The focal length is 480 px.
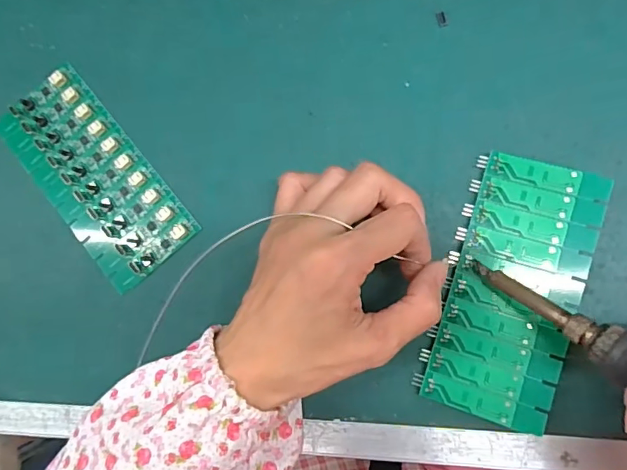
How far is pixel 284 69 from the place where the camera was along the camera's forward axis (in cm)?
29.1

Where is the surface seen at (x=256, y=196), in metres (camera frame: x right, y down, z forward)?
(-0.034, -0.023, 0.286)

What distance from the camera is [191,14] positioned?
11.87 inches

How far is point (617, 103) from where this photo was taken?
0.269m

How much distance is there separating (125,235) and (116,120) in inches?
2.84

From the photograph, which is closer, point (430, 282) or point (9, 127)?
point (430, 282)

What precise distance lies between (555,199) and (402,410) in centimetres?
14.2

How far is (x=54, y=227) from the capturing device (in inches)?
11.67

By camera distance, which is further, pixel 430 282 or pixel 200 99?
pixel 200 99

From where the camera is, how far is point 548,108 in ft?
0.894

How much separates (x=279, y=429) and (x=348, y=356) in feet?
0.246

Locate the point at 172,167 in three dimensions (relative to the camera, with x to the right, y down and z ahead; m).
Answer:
(-0.086, -0.041, 0.292)

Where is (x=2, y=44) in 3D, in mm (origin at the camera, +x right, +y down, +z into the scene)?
(-198, -122, 304)

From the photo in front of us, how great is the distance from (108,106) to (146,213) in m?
0.073

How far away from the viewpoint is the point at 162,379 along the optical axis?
240 millimetres

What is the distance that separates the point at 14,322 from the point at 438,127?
28.2 centimetres

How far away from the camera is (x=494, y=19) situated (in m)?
0.278

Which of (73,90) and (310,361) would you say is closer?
(310,361)

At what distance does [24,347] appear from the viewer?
0.297 m

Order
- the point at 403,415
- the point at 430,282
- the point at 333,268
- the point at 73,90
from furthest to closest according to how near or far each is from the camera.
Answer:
1. the point at 73,90
2. the point at 403,415
3. the point at 430,282
4. the point at 333,268

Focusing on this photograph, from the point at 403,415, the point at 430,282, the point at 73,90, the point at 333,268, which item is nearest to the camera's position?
the point at 333,268

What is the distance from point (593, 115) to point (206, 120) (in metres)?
0.222

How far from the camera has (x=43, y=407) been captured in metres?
0.287
